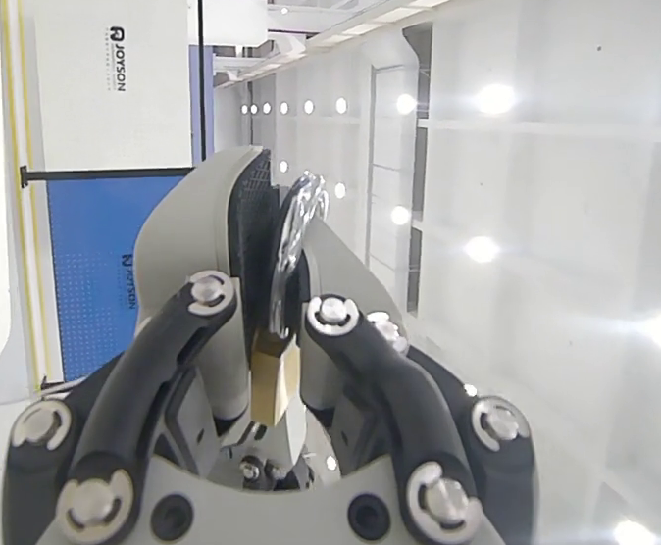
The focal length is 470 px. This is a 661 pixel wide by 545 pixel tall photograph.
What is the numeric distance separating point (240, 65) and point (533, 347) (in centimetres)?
600.8

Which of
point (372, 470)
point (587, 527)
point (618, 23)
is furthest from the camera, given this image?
point (587, 527)

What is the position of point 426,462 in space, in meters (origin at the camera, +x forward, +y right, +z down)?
(0.073, 0.013, 0.027)

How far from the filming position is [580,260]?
197.56 inches

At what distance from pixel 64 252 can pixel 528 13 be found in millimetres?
5221

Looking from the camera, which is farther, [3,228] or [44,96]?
[44,96]

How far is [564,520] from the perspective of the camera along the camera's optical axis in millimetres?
5545

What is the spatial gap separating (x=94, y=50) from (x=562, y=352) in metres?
5.208

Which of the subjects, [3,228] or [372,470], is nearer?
[372,470]

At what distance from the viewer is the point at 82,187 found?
275.5cm

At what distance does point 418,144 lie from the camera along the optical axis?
21.388 feet

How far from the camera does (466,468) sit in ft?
0.242

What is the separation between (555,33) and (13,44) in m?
5.062

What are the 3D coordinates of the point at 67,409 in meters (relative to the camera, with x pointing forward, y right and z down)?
(0.077, -0.043, 0.023)

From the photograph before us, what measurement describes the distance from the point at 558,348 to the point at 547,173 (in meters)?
1.853

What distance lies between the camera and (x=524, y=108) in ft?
17.084

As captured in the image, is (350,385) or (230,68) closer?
(350,385)

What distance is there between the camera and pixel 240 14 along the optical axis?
609.5 centimetres

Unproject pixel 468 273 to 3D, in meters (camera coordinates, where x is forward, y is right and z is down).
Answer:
(6.026, 1.687, 0.003)

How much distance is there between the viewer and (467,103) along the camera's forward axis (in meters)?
5.718

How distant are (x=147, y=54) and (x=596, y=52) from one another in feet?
14.302

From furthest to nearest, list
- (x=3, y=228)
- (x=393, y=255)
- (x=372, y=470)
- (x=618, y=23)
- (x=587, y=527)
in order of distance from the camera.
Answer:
(x=393, y=255) > (x=587, y=527) > (x=618, y=23) > (x=3, y=228) > (x=372, y=470)

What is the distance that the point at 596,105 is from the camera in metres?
4.651
